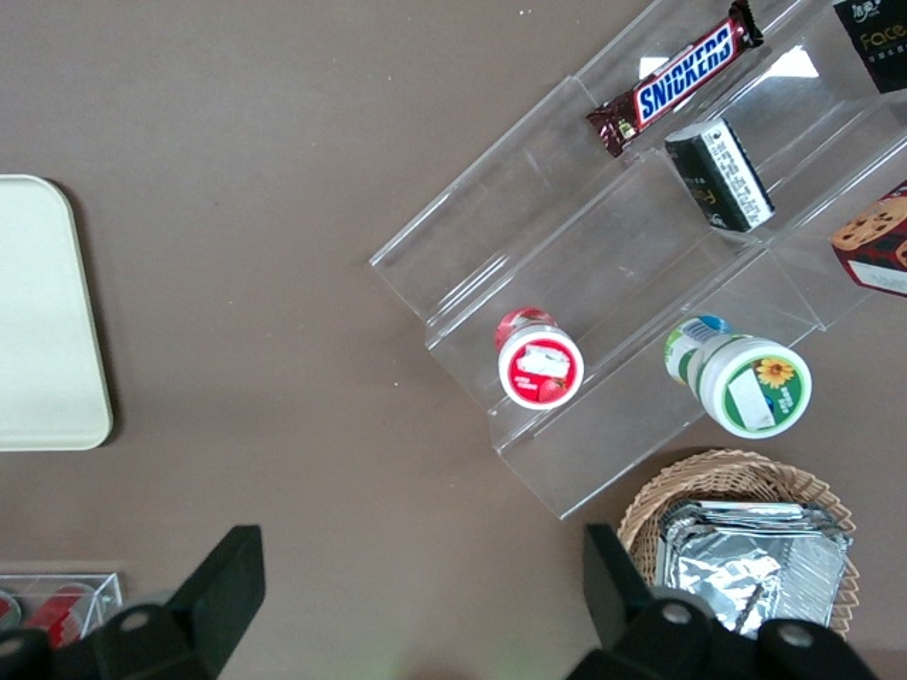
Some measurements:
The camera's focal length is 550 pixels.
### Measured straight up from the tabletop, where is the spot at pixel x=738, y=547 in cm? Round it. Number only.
8

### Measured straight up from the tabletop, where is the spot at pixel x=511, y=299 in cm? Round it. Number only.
9

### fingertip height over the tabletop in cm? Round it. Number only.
37

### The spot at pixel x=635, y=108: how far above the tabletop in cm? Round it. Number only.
5

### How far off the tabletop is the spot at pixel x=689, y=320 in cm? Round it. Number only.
15

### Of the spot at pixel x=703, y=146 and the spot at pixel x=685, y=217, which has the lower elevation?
spot at pixel x=685, y=217

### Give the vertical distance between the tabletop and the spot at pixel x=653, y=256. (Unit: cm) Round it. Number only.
8

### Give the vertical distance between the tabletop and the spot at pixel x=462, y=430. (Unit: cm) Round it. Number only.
0

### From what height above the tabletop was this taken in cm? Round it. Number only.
51

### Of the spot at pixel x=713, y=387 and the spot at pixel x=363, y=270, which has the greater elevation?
spot at pixel x=713, y=387

